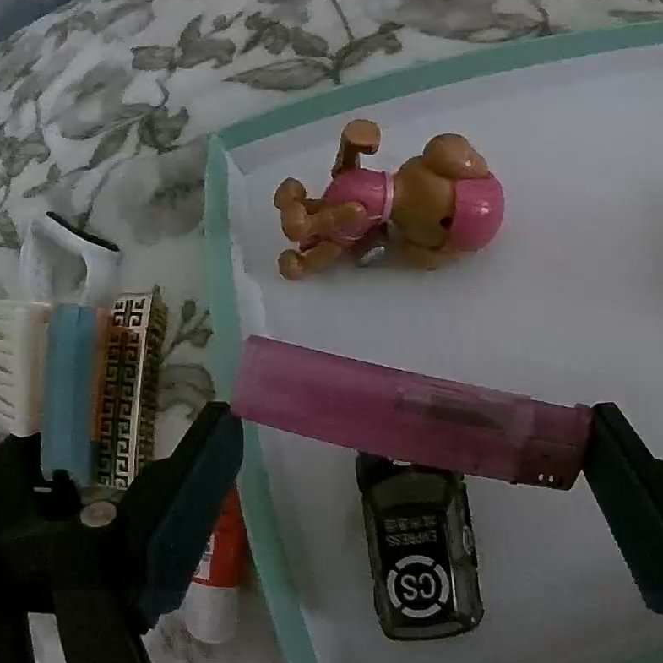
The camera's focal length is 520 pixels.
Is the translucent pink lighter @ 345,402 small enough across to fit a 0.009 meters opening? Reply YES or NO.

NO

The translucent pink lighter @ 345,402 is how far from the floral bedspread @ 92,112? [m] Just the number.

0.265

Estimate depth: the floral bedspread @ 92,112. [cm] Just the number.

26.1

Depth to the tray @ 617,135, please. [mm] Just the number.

207

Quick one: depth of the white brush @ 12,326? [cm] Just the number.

15.2

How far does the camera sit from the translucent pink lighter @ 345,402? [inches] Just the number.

4.2

